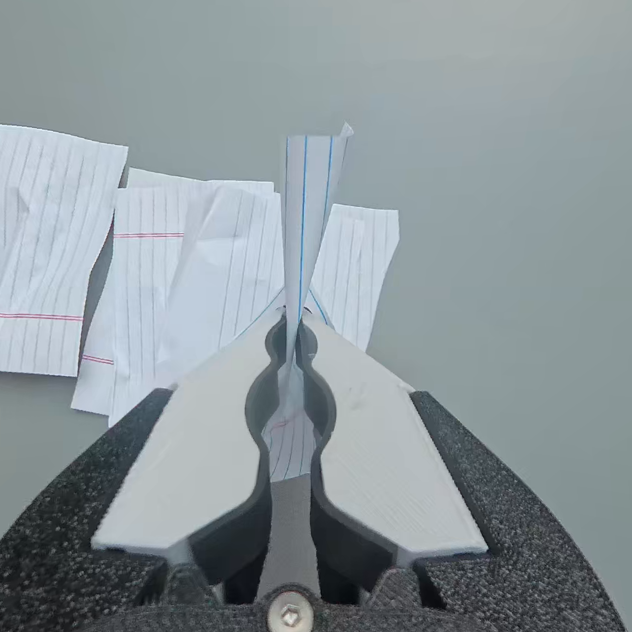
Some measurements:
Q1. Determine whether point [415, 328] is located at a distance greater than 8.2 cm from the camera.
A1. yes

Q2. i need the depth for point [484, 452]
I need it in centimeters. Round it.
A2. approximately 8 cm

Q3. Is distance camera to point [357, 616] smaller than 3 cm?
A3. no

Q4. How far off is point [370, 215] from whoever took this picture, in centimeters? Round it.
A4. approximately 22 cm

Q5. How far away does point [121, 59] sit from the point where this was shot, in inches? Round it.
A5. approximately 9 in

